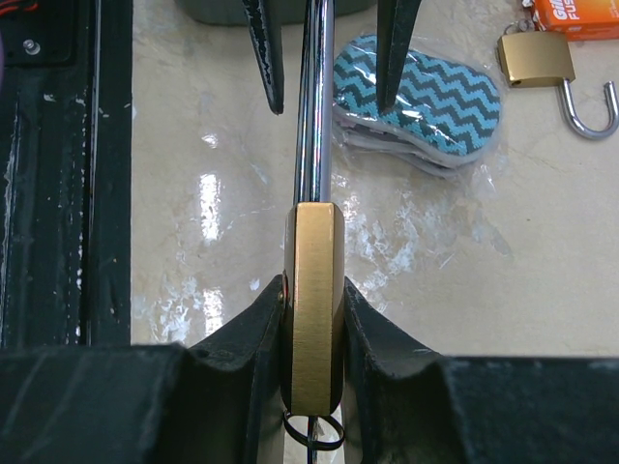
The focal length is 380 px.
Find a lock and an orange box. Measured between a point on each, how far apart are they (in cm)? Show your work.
Lock: pixel (534, 58), depth ≈ 36.1 cm
Orange box: pixel (585, 19), depth ≈ 36.2 cm
Gap in the image plane ≈ 6.2 cm
Depth gap = 36.2 − 36.1 = 0.1 cm
Total distance = √(gap in the image plane² + depth gap²) = √(6.2² + 0.1²) = 6.2 cm
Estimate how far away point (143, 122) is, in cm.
35.6
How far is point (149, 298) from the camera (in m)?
0.325
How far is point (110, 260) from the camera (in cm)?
33.4
